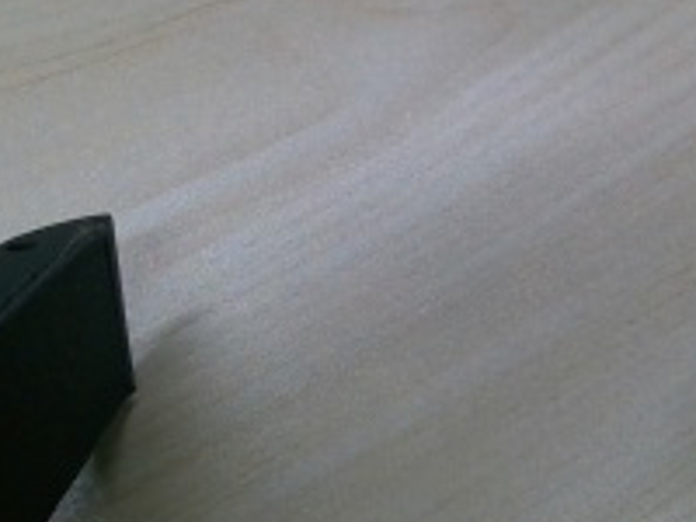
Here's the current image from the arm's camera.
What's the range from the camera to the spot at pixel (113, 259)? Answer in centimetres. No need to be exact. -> roughly 9 centimetres
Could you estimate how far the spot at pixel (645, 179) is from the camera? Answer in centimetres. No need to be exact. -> roughly 11 centimetres
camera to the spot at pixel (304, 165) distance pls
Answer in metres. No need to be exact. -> roughly 0.12 metres
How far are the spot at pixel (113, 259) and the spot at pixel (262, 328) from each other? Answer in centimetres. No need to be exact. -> roughly 3 centimetres
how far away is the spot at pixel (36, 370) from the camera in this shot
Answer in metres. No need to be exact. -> roughly 0.07 metres
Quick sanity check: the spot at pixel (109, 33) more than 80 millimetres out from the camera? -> yes
